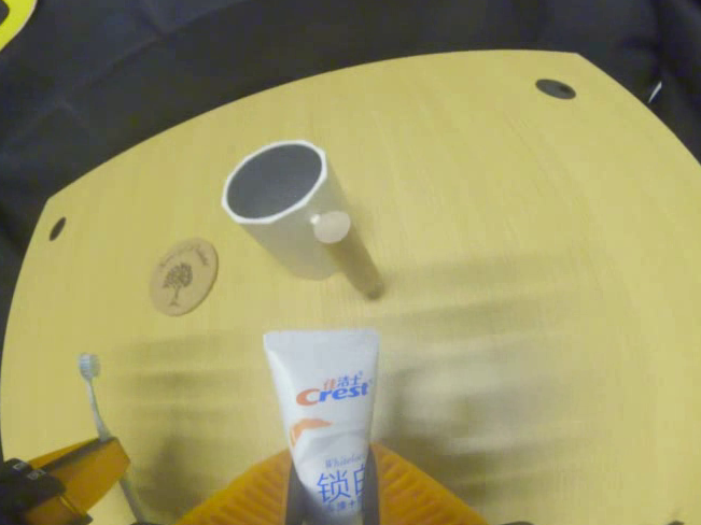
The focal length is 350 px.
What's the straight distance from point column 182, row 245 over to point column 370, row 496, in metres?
0.300m
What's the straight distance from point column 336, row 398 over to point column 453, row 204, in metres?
0.216m
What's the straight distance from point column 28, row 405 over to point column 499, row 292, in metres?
0.546m
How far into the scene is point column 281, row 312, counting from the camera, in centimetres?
25.7cm
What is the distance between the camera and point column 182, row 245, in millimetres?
315mm
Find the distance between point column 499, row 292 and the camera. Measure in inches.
9.0in
